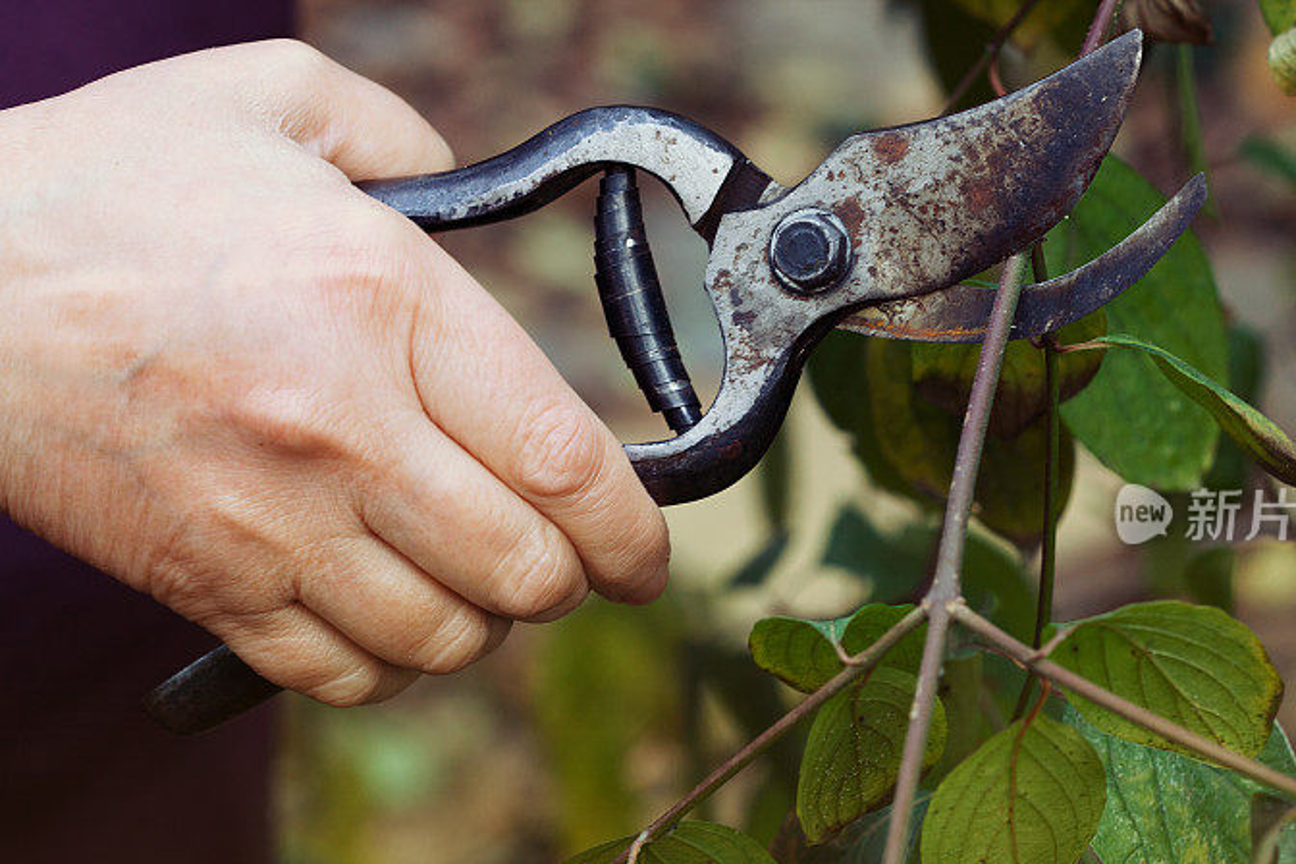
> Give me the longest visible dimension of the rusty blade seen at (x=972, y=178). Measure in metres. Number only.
0.067
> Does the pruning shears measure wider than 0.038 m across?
yes
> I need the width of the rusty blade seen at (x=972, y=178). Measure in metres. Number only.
0.027
